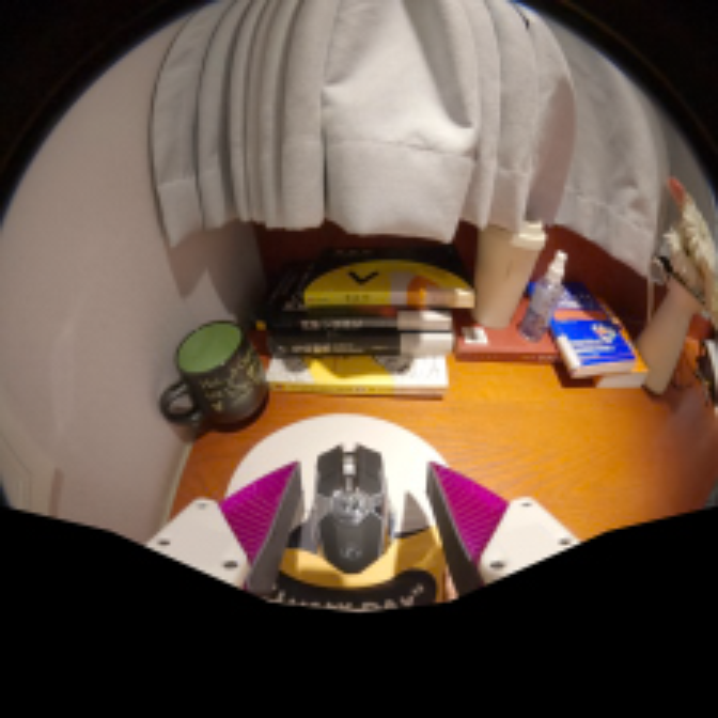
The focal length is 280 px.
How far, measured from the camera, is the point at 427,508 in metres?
0.227

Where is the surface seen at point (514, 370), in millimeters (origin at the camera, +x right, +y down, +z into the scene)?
(213, 17, 346)

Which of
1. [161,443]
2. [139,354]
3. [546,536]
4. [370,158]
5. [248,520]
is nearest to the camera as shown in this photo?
[546,536]

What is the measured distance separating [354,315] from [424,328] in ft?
0.272

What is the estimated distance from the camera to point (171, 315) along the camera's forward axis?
25.1 centimetres

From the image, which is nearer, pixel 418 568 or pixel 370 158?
pixel 370 158

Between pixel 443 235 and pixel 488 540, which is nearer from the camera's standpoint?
pixel 488 540

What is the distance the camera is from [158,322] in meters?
0.232

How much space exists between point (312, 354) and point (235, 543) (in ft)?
0.906

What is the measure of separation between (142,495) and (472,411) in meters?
0.377

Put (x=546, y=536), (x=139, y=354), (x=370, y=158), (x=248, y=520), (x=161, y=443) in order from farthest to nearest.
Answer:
(x=161, y=443)
(x=139, y=354)
(x=370, y=158)
(x=248, y=520)
(x=546, y=536)

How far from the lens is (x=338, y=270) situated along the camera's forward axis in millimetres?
368

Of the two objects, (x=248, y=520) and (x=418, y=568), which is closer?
(x=248, y=520)

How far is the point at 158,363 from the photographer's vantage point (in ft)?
0.773

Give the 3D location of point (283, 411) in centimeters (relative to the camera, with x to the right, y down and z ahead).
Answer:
(-8.9, 6.3, 31.7)

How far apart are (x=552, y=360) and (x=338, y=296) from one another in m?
0.323

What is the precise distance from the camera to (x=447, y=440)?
28.1 centimetres

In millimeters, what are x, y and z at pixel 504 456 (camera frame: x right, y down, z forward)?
(156, 106, 259)

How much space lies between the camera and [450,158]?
14.7 centimetres

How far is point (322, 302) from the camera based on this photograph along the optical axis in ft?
1.100

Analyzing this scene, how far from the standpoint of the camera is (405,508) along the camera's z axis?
0.752 feet

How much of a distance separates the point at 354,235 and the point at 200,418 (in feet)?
1.112

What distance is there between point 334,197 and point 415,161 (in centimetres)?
6.4
